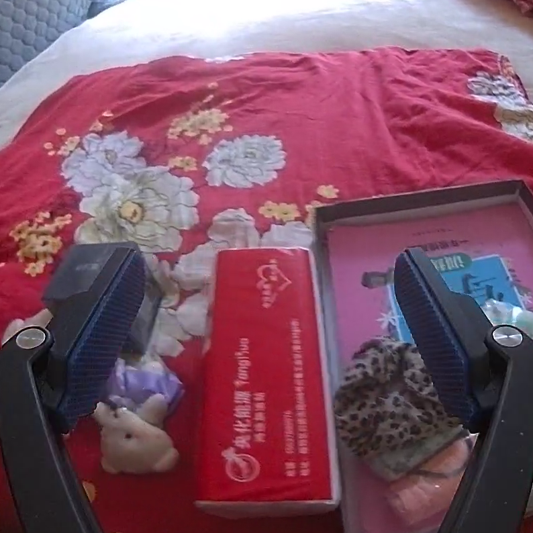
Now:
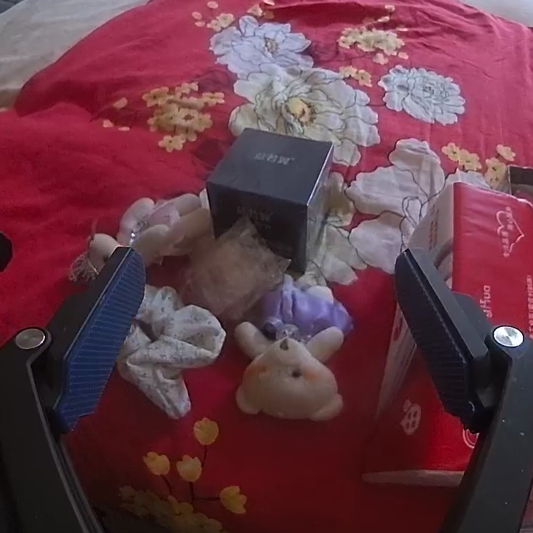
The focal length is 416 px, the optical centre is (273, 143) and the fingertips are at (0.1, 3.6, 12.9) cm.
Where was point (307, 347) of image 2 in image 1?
[137, 413]
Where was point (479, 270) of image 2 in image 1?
[237, 327]
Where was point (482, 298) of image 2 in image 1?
[240, 350]
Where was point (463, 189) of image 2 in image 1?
[226, 256]
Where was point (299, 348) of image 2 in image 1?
[128, 415]
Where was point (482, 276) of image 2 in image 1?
[241, 331]
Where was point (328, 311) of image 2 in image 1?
[156, 381]
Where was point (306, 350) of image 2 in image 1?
[135, 416]
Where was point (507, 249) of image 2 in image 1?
[269, 300]
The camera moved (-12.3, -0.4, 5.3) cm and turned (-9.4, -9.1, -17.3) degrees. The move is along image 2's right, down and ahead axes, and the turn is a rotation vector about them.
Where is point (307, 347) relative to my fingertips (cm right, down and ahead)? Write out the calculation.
In image 1: (137, 413)
Lens distortion: too large to triangulate
Depth by eye: about 23.0 cm
Right of the camera: about 2.1 cm
Down from the camera: about 12.4 cm
From the fingertips = (right, down, depth) - fingertips = (2.1, 12.4, 23.0) - (0.1, 3.6, 12.9) = (2.0, 8.8, 10.1) cm
Between the fingers? no
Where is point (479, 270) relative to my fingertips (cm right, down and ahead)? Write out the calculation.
In image 1: (237, 327)
Lens distortion: too large to triangulate
Depth by eye: about 20.1 cm
Right of the camera: about 11.4 cm
Down from the camera: about 7.0 cm
From the fingertips = (right, down, depth) - fingertips = (11.4, 7.0, 20.1) - (0.1, 3.6, 12.9) = (11.3, 3.4, 7.2) cm
Between the fingers? no
